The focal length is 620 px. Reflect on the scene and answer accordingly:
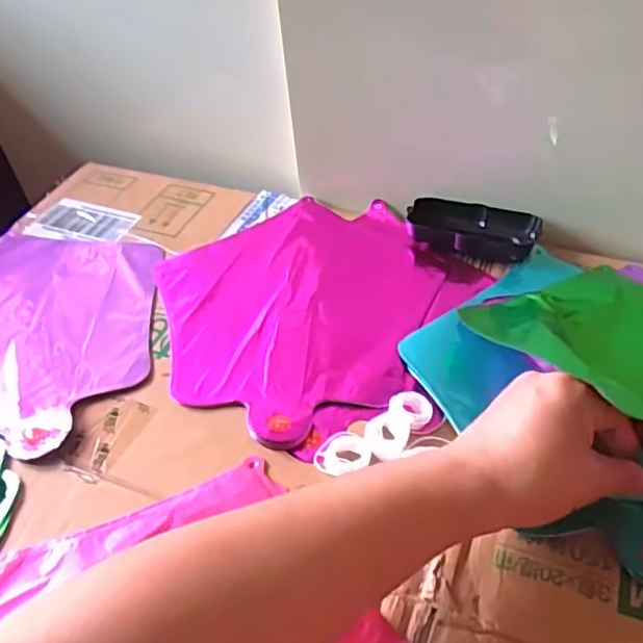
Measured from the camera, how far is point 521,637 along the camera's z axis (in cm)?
31.9

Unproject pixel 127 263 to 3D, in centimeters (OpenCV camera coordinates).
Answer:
(-17.5, -5.2, 55.9)

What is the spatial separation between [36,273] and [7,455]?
20.7 centimetres

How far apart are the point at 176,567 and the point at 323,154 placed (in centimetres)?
52.6

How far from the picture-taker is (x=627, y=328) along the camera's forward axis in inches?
17.68

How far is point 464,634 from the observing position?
0.32m

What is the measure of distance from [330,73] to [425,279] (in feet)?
0.91

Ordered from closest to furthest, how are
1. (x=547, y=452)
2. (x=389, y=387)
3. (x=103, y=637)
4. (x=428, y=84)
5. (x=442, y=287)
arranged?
(x=103, y=637)
(x=547, y=452)
(x=389, y=387)
(x=442, y=287)
(x=428, y=84)

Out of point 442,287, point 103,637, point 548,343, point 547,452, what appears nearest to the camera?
point 103,637

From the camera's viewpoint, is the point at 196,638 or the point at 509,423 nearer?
the point at 196,638

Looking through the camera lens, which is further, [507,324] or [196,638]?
[507,324]

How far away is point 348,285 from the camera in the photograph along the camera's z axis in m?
0.52

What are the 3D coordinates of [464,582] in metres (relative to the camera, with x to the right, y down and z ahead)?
(0.078, 0.143, 0.340)

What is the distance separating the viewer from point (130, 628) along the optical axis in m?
0.20

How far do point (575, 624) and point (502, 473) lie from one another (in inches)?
3.91

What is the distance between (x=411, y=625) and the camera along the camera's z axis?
32.8cm

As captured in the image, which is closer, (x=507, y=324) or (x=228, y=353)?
(x=507, y=324)

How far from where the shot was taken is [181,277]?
53.8 cm

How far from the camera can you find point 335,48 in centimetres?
65.8

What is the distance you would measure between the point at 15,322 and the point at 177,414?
0.18 m

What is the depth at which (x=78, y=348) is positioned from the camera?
1.574 ft

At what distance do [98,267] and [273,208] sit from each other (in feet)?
0.57

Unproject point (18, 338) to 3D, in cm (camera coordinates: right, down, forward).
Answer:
(-24.3, 1.4, 49.7)
